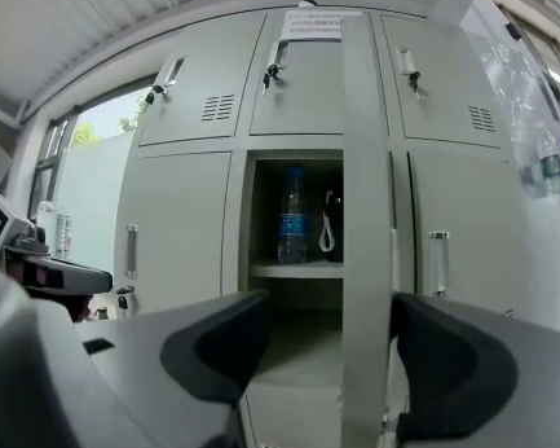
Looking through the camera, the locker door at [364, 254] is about 8.7 cm away.
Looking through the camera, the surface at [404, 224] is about 27.4 cm away.
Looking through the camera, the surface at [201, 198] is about 36.0 cm away.
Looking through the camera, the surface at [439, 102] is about 26.8 cm away.
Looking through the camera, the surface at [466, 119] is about 25.2 cm away.
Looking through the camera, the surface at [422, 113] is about 27.7 cm away.
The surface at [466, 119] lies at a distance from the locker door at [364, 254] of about 44.1 cm.
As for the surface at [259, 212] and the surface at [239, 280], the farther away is the surface at [259, 212].
